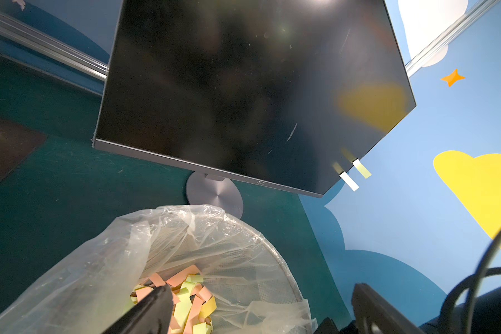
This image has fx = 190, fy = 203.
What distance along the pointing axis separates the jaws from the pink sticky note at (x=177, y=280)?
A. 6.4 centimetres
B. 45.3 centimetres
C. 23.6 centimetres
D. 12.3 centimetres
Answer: D.
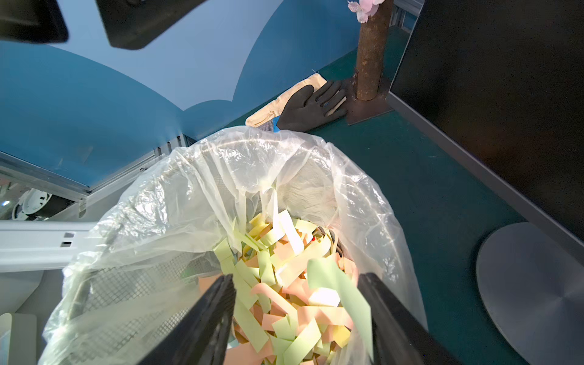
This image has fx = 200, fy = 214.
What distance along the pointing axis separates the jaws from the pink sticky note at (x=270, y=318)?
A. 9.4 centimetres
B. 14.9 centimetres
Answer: A.
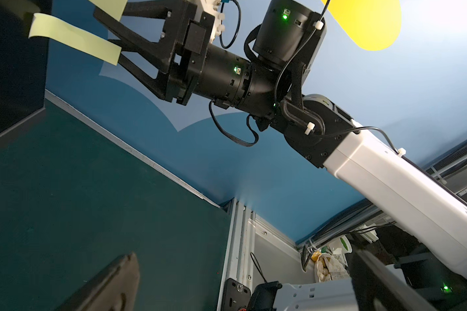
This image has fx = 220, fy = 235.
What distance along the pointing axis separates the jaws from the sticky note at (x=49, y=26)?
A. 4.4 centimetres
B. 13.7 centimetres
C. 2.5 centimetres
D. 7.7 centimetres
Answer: B.
